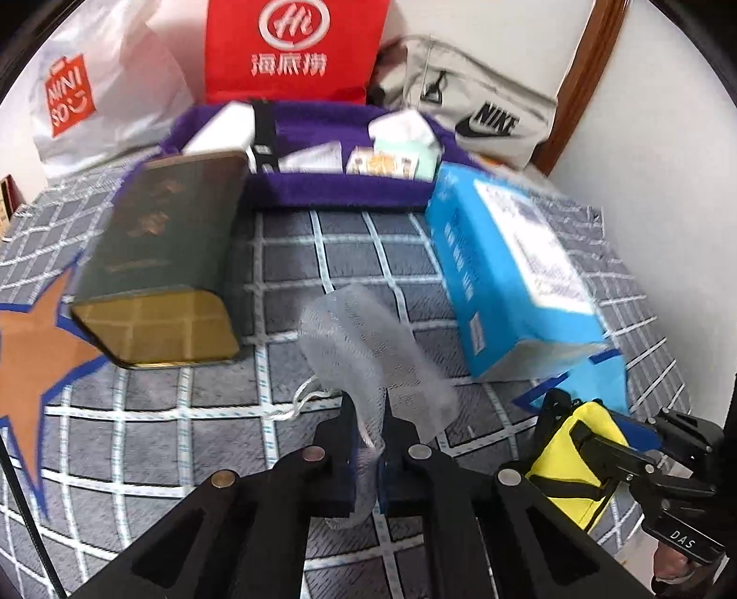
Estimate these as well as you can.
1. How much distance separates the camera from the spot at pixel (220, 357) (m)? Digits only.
0.129
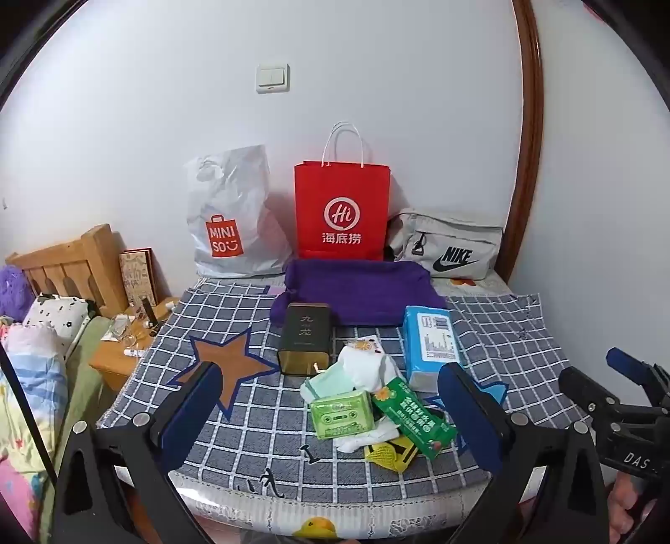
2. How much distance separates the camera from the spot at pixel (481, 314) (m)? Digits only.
0.548
